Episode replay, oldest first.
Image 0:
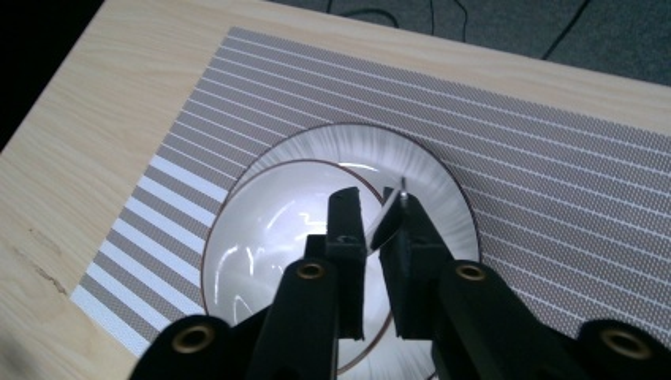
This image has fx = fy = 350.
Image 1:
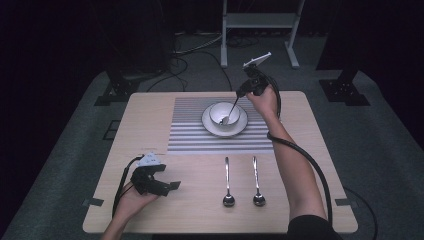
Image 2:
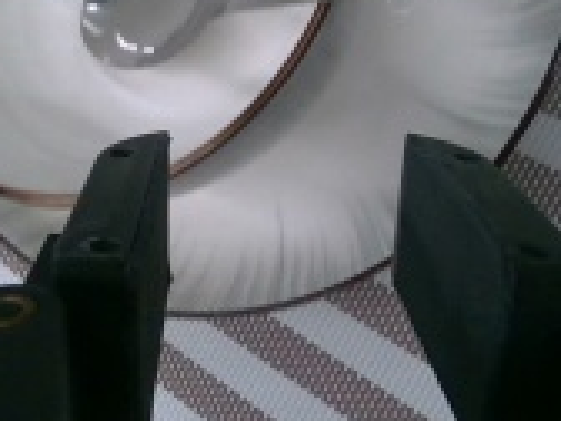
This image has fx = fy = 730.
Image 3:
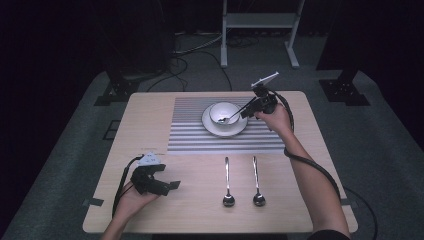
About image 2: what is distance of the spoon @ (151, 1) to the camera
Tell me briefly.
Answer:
Around 7.2 inches.
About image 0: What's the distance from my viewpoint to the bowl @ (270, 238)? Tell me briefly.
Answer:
Maybe 8.5 inches.
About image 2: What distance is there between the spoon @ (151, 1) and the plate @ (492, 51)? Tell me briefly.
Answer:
3.4 inches or so.
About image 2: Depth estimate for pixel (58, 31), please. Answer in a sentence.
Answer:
It's 7.3 inches away.
